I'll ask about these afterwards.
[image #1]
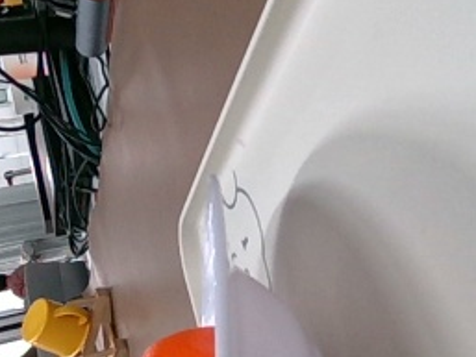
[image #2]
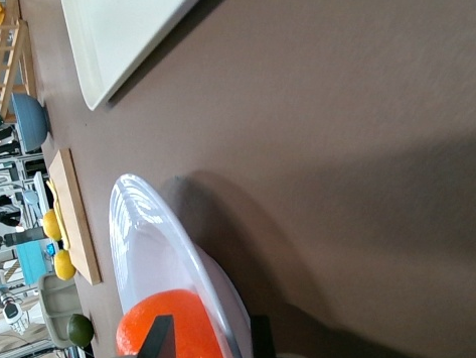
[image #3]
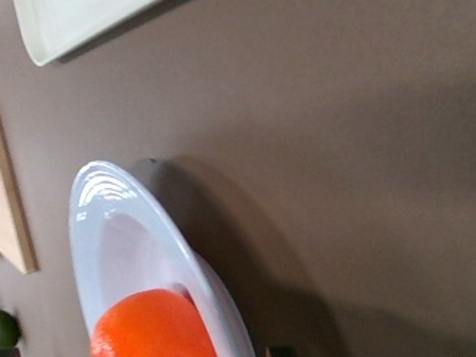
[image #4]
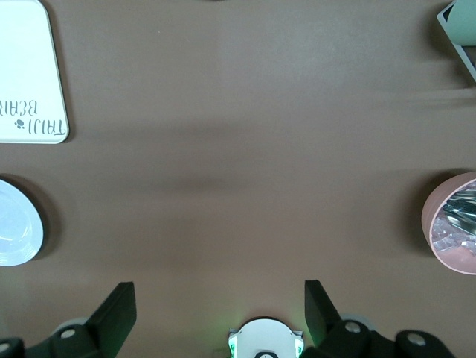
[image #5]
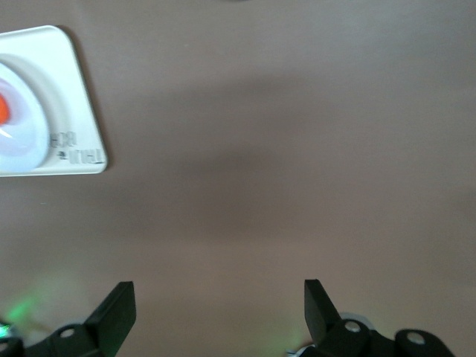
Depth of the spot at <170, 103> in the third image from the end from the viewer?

27.6 cm

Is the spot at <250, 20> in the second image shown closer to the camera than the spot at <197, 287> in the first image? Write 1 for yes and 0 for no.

1

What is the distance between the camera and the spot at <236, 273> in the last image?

61.5 cm

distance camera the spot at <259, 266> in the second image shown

18.4 cm

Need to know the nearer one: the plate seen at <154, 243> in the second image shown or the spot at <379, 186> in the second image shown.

The spot at <379, 186> in the second image shown

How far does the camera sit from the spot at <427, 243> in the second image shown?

10.4 cm

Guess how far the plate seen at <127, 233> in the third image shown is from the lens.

31.9 cm

